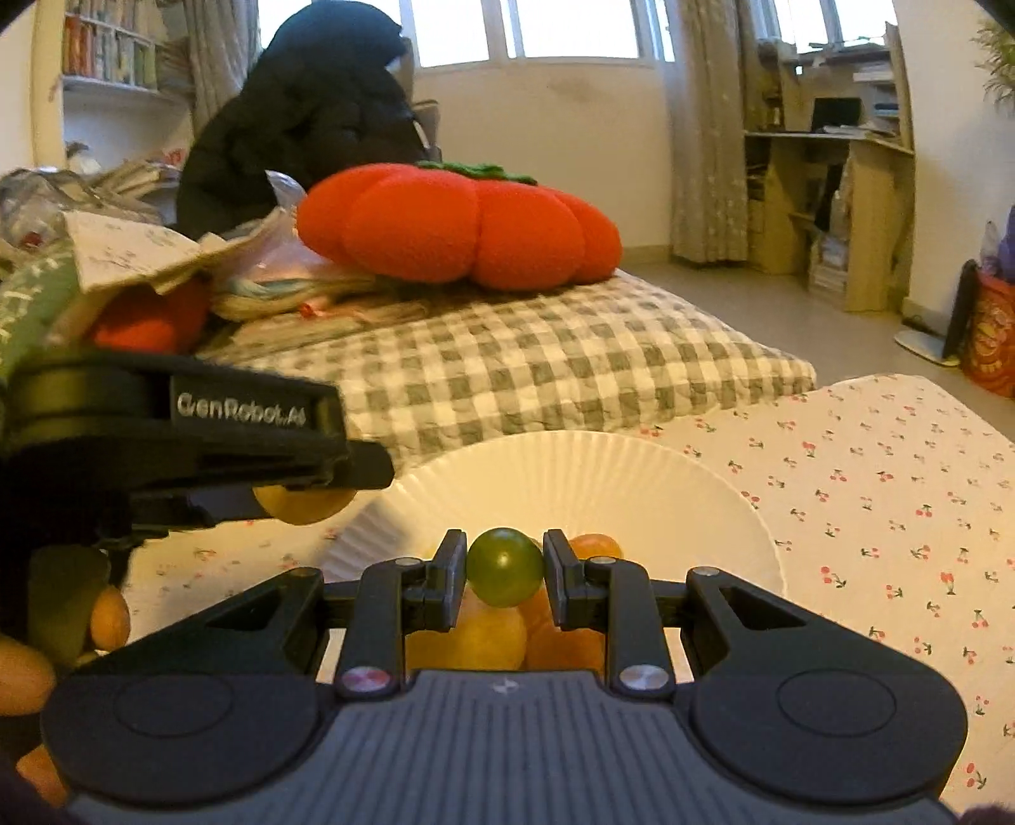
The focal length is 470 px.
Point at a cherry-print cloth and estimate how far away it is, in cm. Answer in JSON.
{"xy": [888, 508], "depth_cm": 24.2}
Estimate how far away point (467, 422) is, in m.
0.337
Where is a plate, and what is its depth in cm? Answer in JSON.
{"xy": [571, 476], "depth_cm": 27.1}
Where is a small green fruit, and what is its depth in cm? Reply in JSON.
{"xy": [505, 567], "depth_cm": 13.2}
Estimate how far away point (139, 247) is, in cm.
38.5
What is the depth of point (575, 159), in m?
1.986
